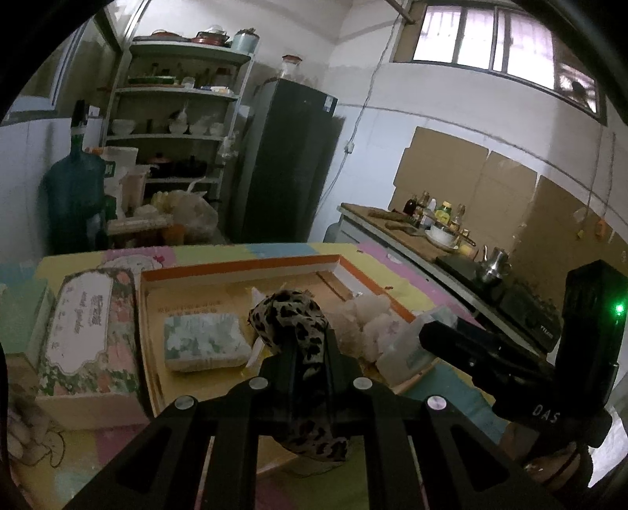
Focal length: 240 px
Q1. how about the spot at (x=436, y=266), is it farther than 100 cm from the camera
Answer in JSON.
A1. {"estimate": false}

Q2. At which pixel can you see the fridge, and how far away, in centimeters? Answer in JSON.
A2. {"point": [289, 161], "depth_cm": 174.8}

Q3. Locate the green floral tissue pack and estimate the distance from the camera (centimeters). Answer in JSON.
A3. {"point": [204, 339], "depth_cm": 18.1}

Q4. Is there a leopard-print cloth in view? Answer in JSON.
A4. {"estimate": true}

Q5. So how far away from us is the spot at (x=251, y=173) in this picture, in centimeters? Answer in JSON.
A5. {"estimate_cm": 166.8}

